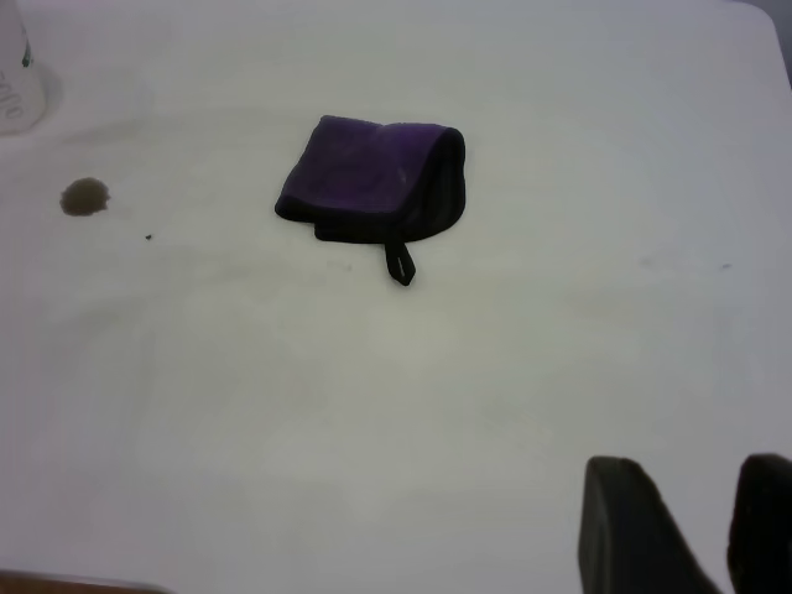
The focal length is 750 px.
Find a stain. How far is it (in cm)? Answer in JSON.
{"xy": [87, 197], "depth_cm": 58.5}
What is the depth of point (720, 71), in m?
0.65
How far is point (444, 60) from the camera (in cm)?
65.8
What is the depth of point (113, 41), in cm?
66.9
